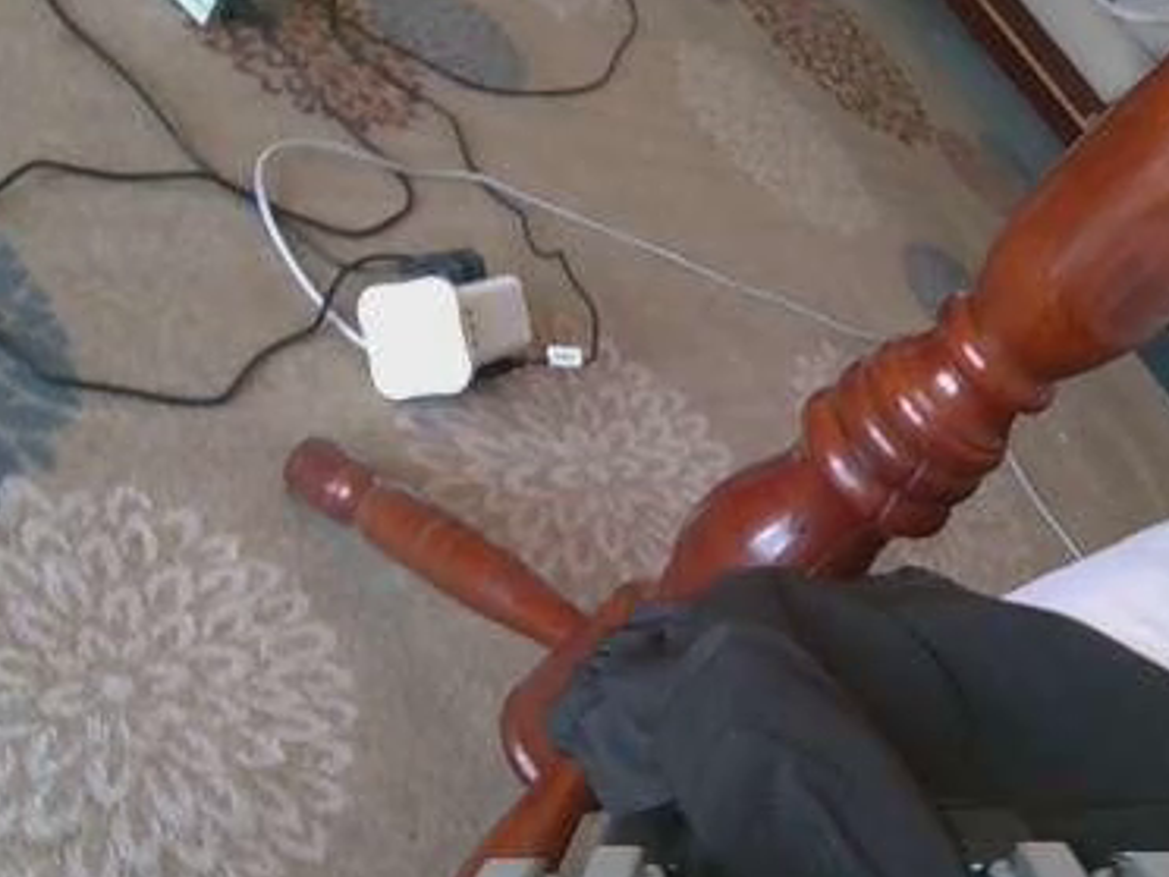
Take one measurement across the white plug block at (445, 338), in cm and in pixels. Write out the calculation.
True span ≈ 10.2 cm
Opposite edges: (441, 279), (450, 395)
Span in pixels = √((450 − 441)² + (395 − 279)²) = 116 px
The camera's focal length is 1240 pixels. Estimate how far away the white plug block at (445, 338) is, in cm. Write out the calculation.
Depth = focal length × true span / span in pixels = 1240 × 10.2 / 116 = 109.0 cm
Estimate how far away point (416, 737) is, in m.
0.936
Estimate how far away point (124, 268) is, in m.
1.017
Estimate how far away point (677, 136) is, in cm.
188.5
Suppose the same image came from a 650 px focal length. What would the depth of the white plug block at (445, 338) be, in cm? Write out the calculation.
Depth = focal length × true span / span in pixels = 650 × 10.2 / 116 = 57.2 cm
